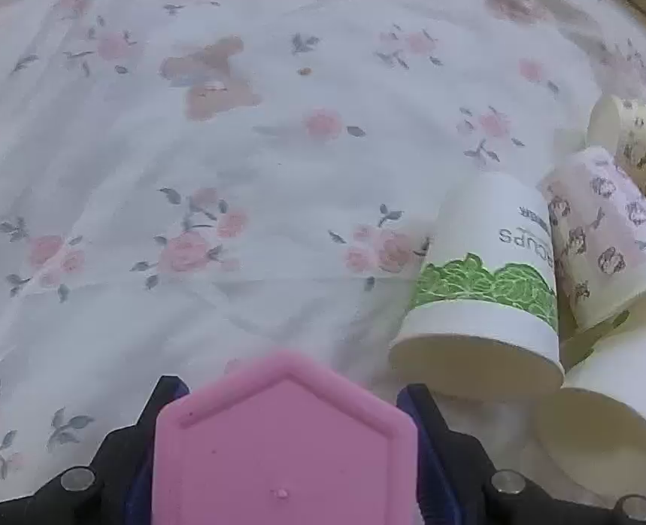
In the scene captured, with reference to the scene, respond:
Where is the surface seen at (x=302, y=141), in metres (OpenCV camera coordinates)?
(-0.010, -0.063, 0.235)

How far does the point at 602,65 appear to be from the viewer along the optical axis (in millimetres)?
279

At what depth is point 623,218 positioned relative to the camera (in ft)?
0.560

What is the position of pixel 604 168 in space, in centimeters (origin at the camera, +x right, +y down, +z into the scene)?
(13.0, -4.4, 18.2)

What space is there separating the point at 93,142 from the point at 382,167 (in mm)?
153

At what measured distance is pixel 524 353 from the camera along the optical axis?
0.143 meters

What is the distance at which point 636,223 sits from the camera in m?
0.168

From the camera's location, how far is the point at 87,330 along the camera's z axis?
0.187 metres

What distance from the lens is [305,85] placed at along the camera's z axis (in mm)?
249

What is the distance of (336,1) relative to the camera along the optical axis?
277mm

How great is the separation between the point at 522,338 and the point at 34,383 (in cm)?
19.7

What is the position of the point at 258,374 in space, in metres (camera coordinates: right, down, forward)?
(-0.012, 0.020, 0.081)

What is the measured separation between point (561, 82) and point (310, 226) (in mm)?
214

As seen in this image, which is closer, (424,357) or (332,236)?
(424,357)

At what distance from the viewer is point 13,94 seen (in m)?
0.216

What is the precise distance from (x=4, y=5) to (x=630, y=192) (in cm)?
41.1

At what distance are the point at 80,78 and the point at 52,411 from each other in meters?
0.185

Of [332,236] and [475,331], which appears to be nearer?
[475,331]

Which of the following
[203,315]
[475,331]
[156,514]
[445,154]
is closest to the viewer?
[156,514]

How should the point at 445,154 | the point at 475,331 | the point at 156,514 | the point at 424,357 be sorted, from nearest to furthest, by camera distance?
the point at 156,514 → the point at 475,331 → the point at 424,357 → the point at 445,154

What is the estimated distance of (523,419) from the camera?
198 millimetres

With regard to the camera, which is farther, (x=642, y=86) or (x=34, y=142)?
(x=642, y=86)

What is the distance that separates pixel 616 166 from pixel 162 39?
262mm
